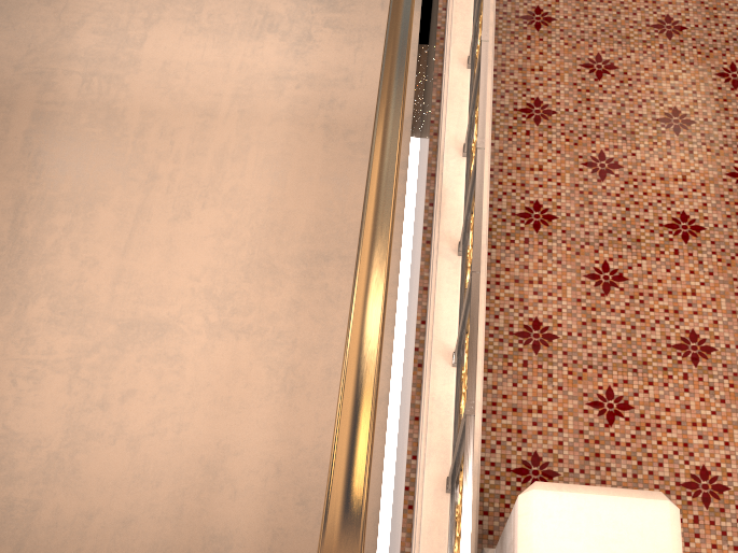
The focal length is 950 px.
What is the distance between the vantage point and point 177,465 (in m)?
6.31

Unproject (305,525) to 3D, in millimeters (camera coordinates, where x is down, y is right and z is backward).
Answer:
(1631, -418, -6080)

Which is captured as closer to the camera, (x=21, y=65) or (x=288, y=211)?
(x=288, y=211)

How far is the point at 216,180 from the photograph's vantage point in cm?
771

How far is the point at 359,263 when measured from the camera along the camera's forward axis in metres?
3.06

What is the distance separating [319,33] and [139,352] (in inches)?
135

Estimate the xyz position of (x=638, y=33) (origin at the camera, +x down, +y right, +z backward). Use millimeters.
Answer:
(-1036, 1165, -4330)

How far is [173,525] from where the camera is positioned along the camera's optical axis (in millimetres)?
6061

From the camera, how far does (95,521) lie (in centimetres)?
607

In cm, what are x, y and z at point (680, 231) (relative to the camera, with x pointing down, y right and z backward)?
(-17, 120, -373)

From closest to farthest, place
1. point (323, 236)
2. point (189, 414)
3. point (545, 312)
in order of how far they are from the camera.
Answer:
1. point (545, 312)
2. point (189, 414)
3. point (323, 236)

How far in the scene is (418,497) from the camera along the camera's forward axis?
2883 millimetres

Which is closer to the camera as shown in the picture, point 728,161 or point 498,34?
point 728,161

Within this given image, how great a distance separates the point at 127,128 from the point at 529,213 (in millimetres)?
5051

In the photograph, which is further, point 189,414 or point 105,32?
point 105,32

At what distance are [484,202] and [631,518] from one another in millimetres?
1514

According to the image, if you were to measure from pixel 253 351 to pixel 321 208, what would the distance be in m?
1.37

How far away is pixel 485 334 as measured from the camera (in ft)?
11.3

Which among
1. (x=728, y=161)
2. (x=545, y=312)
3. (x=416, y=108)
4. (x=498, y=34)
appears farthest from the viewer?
(x=416, y=108)

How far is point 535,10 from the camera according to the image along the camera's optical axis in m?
4.40

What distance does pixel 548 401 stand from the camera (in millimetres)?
3301

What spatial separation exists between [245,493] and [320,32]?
4314mm

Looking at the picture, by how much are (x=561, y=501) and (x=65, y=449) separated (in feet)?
16.0
